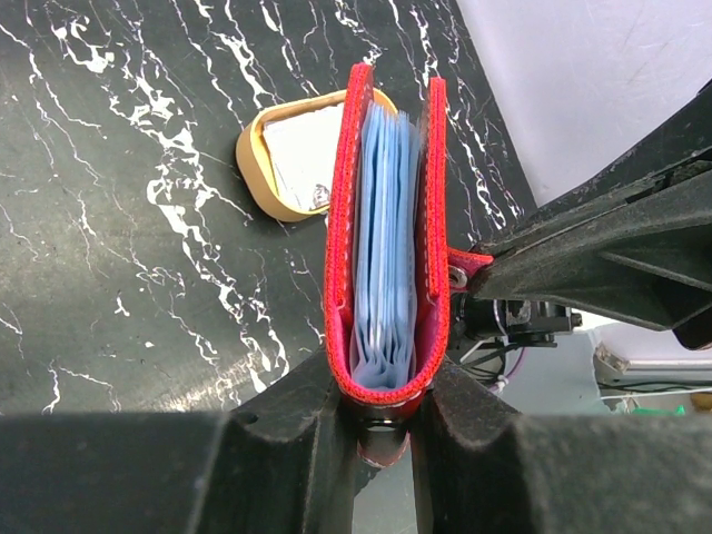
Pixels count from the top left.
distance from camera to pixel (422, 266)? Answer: 3.4 inches
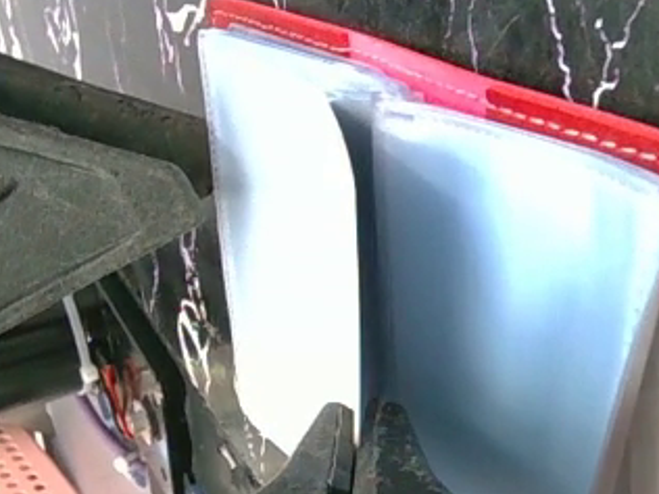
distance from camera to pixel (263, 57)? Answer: 6.7 inches
